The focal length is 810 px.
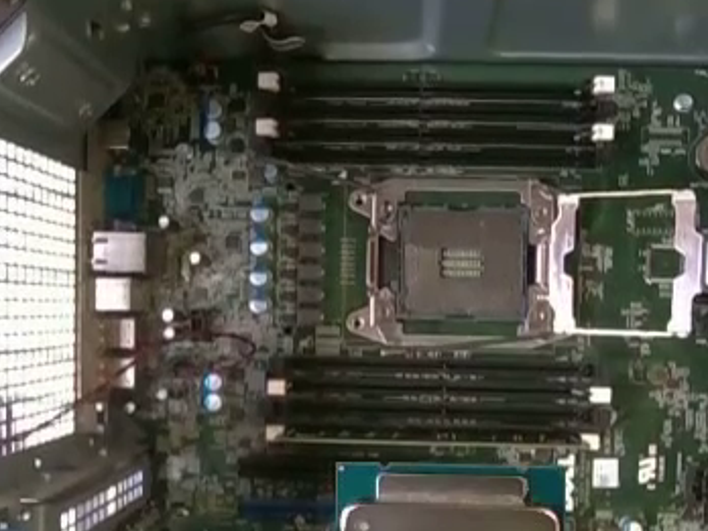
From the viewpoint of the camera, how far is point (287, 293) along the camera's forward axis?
1.223 feet

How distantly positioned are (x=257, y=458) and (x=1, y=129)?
0.176 m

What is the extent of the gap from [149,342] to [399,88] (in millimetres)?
162

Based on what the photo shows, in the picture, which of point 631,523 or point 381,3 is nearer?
point 381,3

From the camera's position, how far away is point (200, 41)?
1.193 feet

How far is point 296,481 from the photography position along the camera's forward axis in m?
0.367

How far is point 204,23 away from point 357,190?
0.314 ft

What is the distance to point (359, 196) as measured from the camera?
374 mm

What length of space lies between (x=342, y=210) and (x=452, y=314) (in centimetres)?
6.9

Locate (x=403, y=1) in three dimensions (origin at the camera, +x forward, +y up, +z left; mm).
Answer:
(307, 97, -19)

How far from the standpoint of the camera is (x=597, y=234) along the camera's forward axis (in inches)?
14.37

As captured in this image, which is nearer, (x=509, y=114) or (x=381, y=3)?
(x=381, y=3)

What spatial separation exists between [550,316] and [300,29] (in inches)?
6.46

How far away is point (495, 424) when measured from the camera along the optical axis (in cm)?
36.1

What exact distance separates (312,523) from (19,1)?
0.234m

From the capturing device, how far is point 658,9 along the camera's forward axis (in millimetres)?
306

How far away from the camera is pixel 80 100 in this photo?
1.027ft

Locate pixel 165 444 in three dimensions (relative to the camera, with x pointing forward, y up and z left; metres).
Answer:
(0.375, -0.084, 0.088)

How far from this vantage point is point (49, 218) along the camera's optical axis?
321mm

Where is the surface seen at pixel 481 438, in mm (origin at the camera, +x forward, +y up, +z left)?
(361, -79, -58)

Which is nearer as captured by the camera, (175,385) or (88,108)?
(88,108)
